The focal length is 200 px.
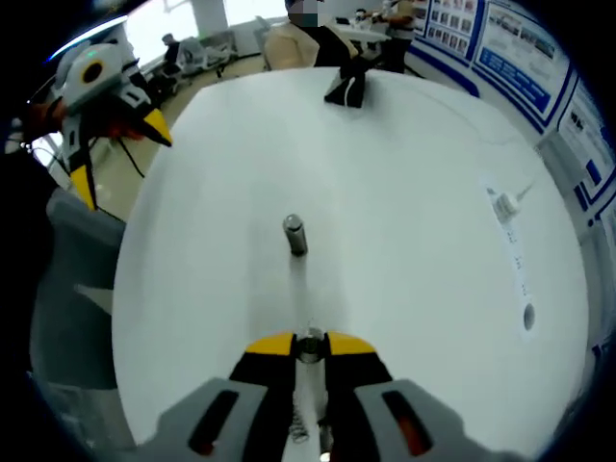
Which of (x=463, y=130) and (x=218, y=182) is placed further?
(x=463, y=130)

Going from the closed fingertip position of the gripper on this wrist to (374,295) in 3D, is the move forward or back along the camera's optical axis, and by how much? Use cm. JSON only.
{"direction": "forward", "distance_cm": 5.0}

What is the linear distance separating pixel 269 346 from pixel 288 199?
167 millimetres

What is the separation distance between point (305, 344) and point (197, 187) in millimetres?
238

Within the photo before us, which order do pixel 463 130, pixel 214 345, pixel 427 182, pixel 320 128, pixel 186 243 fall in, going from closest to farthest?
pixel 214 345 < pixel 186 243 < pixel 427 182 < pixel 320 128 < pixel 463 130

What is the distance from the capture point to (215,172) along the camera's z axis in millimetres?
245

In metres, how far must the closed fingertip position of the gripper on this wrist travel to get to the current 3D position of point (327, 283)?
0.06

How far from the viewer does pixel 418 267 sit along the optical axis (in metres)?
0.18

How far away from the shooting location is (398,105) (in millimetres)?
320

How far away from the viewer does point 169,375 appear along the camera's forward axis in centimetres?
13.7

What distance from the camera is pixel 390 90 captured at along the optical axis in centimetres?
35.3

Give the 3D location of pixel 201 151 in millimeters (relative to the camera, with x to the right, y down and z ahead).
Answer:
(-176, -139, 268)

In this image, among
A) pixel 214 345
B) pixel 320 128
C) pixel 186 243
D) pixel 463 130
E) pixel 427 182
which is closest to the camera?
pixel 214 345

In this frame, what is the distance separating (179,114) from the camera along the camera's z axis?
173.9cm

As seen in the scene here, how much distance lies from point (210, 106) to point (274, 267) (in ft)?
1.34

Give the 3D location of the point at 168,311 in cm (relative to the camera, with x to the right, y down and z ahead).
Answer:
(-15.3, 7.9, 16.8)

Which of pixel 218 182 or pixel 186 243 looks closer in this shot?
pixel 186 243

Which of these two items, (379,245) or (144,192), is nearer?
(379,245)

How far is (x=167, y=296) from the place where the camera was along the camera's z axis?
175mm

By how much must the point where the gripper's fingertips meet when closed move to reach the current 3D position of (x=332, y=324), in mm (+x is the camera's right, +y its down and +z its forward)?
(15, 14, 40)

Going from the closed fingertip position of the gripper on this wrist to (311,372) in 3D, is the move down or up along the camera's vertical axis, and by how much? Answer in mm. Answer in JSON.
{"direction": "down", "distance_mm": 55}

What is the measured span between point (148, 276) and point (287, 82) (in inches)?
18.74

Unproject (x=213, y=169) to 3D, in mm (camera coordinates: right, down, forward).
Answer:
(-137, -96, 248)

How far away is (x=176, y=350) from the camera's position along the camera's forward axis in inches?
5.93

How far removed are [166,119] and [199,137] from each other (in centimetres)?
255.7

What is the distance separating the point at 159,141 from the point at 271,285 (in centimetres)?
18.5

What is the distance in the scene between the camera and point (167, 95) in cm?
210.3
